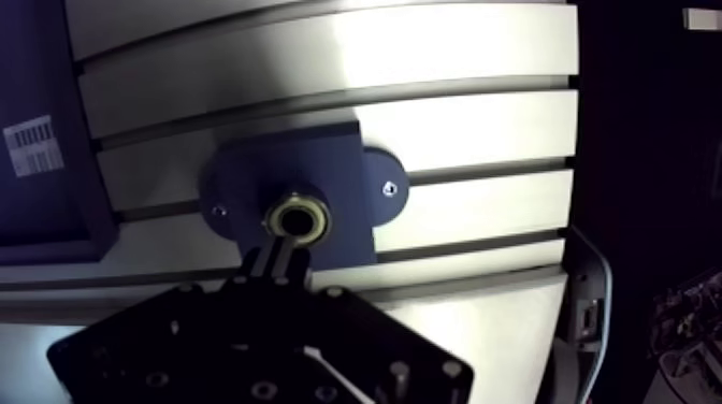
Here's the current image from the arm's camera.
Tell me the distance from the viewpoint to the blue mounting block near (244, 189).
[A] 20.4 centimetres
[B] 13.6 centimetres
[A] 20.4 centimetres
